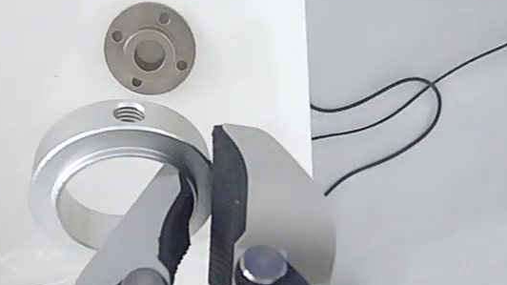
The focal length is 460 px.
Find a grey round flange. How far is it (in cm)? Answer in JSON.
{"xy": [112, 129], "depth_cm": 11.7}
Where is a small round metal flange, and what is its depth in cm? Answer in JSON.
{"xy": [147, 45], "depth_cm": 27.4}
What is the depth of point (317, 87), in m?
0.957
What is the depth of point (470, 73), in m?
0.956
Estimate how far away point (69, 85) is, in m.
0.294
